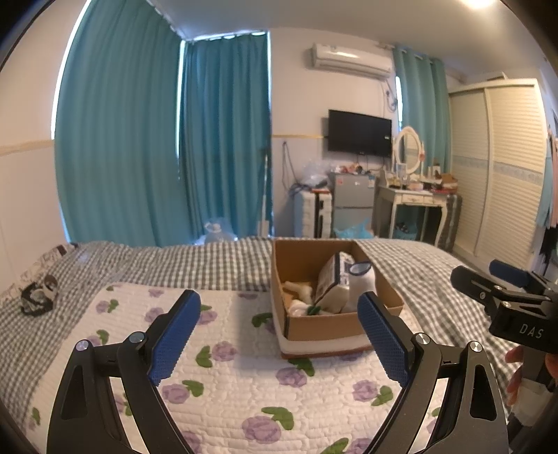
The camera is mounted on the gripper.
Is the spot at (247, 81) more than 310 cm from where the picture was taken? No
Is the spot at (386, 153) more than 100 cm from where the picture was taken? Yes
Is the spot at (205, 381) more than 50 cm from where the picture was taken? No
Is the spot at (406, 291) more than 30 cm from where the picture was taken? Yes
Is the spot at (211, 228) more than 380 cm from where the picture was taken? No
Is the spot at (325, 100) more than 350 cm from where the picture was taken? No
